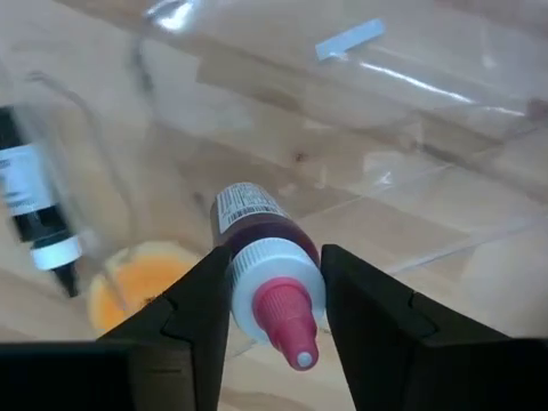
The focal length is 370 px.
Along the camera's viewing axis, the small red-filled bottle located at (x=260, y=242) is 4.4 in out.
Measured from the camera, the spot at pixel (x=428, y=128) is 8.9 in away.
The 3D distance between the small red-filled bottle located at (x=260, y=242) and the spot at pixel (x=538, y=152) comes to 8.0 in.
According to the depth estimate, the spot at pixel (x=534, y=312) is 10.0 in from the camera.
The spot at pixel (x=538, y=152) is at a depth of 9.0 in.
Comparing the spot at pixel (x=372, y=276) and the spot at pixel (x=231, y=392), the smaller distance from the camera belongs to the spot at pixel (x=372, y=276).
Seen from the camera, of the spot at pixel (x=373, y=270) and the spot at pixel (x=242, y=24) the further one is the spot at pixel (x=242, y=24).
